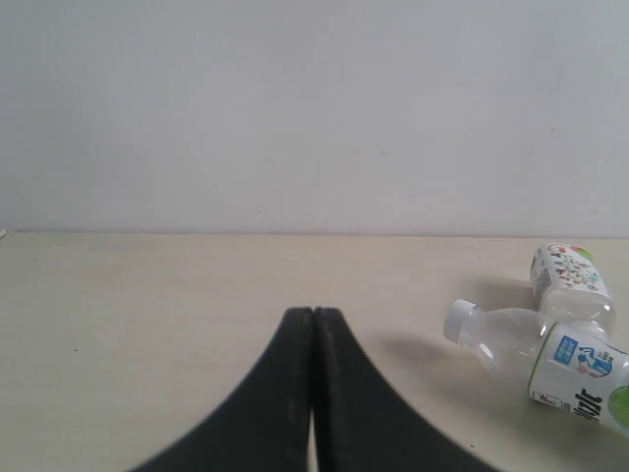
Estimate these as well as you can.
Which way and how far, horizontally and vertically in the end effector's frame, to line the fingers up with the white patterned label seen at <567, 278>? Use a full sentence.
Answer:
The in-plane displacement from the gripper axis to the white patterned label seen at <567, 278> amounts to 24.1 cm to the right and 14.9 cm down.
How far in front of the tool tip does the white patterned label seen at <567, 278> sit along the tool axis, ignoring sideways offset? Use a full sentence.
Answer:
The fingertips would draw even with the white patterned label seen at <567, 278> after a forward move of 31.3 cm.
